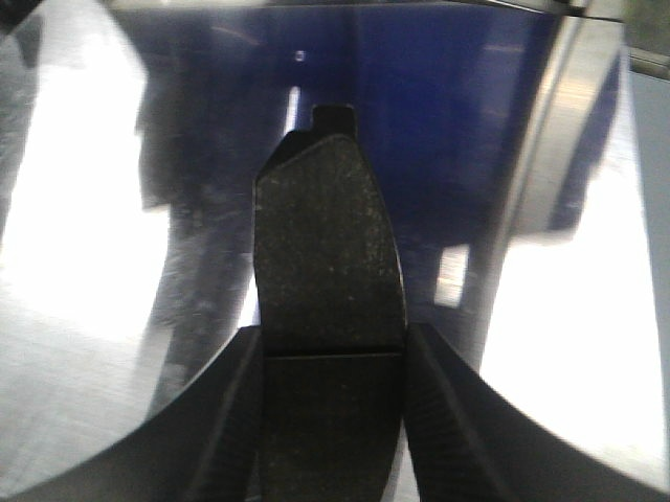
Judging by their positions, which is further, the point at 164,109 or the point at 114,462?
the point at 164,109

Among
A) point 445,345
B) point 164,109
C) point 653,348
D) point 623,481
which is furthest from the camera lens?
point 164,109

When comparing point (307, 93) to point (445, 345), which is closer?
point (445, 345)

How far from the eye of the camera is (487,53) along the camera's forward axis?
1.630 ft

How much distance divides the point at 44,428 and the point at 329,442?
0.270 meters

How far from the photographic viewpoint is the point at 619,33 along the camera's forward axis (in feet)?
1.672

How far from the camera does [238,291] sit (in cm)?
35.9

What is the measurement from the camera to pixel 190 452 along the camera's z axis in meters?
0.069

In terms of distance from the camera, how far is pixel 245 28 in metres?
0.524

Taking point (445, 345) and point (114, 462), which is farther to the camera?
point (445, 345)

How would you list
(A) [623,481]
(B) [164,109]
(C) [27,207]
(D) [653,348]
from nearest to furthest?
(A) [623,481] → (D) [653,348] → (C) [27,207] → (B) [164,109]

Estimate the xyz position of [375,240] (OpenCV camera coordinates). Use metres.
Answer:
(0.009, 0.001, 0.116)

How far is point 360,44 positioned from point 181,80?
0.572 feet

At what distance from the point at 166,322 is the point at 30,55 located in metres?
0.347

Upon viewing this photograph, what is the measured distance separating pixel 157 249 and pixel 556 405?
0.940 feet

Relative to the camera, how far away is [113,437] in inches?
12.19

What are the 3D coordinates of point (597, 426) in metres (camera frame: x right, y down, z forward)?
(0.154, 0.113, 0.308)

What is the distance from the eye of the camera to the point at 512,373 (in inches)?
12.84

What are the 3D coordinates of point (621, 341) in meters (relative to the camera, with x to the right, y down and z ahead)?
(0.185, 0.070, 0.339)

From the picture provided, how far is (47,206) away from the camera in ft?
1.345

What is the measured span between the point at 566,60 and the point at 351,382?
0.474 m

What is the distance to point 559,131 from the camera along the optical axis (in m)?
0.441

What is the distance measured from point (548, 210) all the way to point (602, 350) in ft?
0.366
